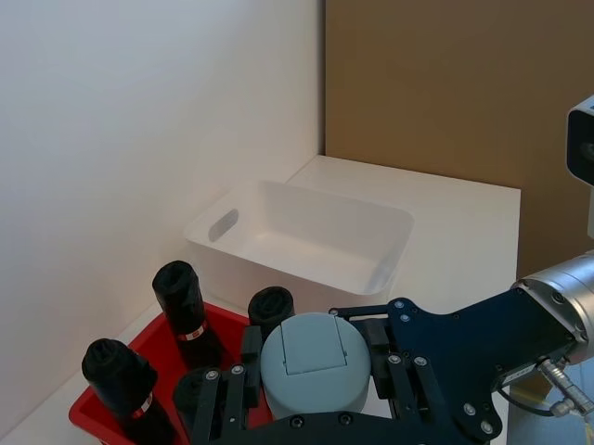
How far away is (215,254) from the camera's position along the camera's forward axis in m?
0.492

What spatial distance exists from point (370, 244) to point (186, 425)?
15.79 inches

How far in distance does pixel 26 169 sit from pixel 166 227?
21.7 centimetres

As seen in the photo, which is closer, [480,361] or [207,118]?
[480,361]

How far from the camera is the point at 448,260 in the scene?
62.2 centimetres

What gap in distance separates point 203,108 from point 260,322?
0.379 meters

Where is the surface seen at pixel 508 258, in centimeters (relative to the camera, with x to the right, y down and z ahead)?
(35.6, 7.0, 61.8)

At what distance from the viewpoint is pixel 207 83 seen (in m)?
0.564

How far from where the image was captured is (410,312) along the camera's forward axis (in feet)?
0.733

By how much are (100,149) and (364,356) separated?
39.9 cm

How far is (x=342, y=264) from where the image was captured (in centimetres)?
61.3

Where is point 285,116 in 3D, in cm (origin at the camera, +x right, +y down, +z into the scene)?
(-2.9, -22.0, 79.9)

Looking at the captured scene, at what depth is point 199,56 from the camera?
0.535 metres

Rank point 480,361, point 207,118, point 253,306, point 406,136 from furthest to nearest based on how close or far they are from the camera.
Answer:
point 406,136 → point 207,118 → point 253,306 → point 480,361

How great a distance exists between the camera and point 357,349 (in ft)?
0.558

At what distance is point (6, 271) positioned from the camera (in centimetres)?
36.8

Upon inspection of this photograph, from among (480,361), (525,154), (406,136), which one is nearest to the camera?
(480,361)

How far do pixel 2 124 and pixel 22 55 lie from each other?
6.8 cm

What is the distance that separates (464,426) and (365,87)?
0.796 m

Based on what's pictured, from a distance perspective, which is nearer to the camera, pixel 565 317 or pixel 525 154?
pixel 565 317

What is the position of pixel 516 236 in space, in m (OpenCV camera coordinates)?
(0.399, 0.036, 0.665)

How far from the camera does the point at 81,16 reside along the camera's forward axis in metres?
0.377

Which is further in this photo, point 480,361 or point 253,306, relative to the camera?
point 253,306
